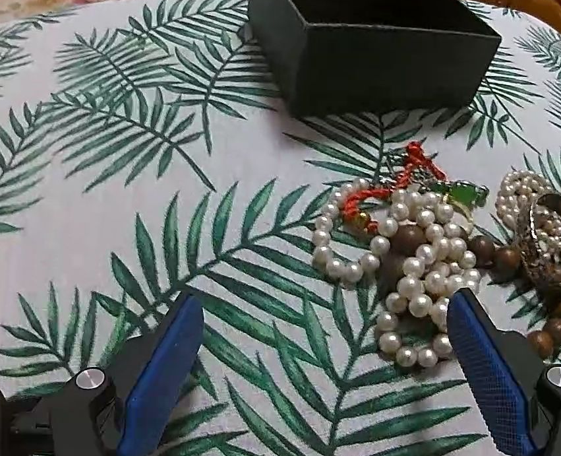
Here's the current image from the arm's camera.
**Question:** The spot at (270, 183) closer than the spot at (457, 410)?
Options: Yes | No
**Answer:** No

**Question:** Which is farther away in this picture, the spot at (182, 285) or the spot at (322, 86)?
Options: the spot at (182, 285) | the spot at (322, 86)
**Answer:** the spot at (322, 86)

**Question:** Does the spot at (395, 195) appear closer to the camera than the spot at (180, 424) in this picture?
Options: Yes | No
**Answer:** No

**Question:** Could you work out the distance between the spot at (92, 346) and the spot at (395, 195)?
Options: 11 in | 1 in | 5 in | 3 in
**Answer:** 5 in

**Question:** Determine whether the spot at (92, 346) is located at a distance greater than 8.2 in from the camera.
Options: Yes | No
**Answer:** No

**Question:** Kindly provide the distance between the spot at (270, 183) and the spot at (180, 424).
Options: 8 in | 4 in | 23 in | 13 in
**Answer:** 4 in

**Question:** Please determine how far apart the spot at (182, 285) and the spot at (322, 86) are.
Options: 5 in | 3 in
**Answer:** 5 in

